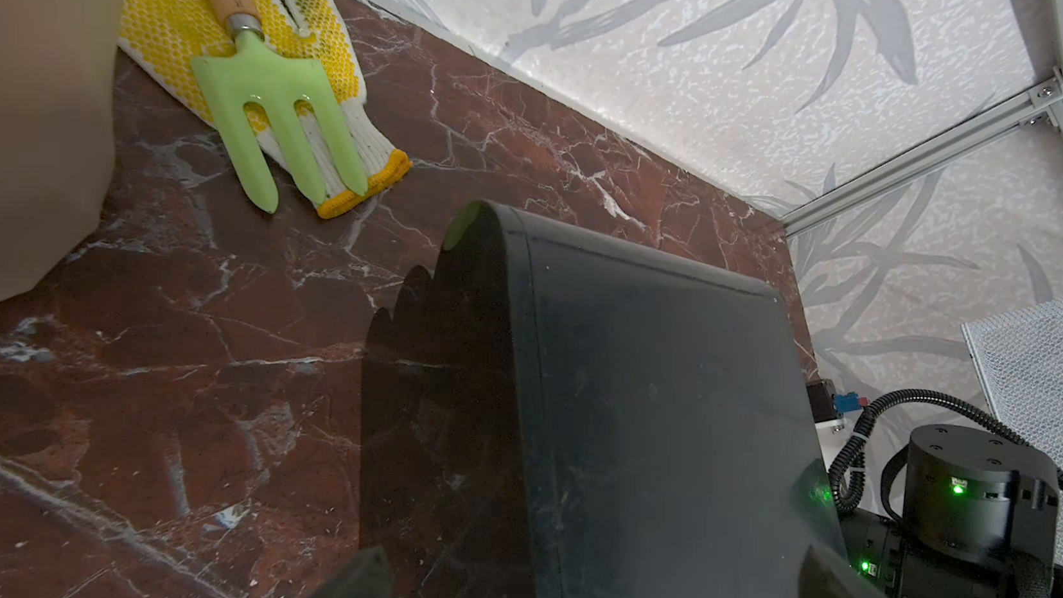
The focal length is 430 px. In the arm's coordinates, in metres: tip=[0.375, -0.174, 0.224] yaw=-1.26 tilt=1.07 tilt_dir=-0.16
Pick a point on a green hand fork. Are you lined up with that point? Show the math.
Green hand fork: at (266, 79)
Spot straight below the gripper: (351, 550)
Error right in the image ≈ -0.107 m
Error up in the image ≈ 0.246 m
Image right, in the arm's axes = (cos(yaw), sin(yaw)) = (cos(-1.26), sin(-1.26)) = (0.306, -0.952)
Image up, in the arm's axes = (-sin(yaw), cos(yaw)) = (0.952, 0.306)
Move = error right × image right + error up × image up = -0.107 × (0.306, -0.952) + 0.246 × (0.952, 0.306) = (0.201, 0.177) m
Target = tip + move = (0.375, -0.174) + (0.201, 0.177) = (0.576, 0.003) m
Length of the move = √(0.201² + 0.177²) = 0.268 m
Lined up (within 0.02 m)? 0.268 ≥ 0.02, so no
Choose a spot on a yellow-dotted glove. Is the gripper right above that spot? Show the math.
Yellow-dotted glove: at (172, 31)
Spot straight below the gripper: (351, 550)
Error right in the image ≈ -0.152 m
Error up in the image ≈ 0.252 m
Image right, in the arm's axes = (cos(yaw), sin(yaw)) = (cos(-1.26), sin(-1.26)) = (0.306, -0.952)
Image up, in the arm's axes = (-sin(yaw), cos(yaw)) = (0.952, 0.306)
Move = error right × image right + error up × image up = -0.152 × (0.306, -0.952) + 0.252 × (0.952, 0.306) = (0.193, 0.222) m
Target = tip + move = (0.375, -0.174) + (0.193, 0.222) = (0.568, 0.048) m
Length of the move = √(0.193² + 0.222²) = 0.294 m
Lined up (within 0.02 m)? 0.294 ≥ 0.02, so no
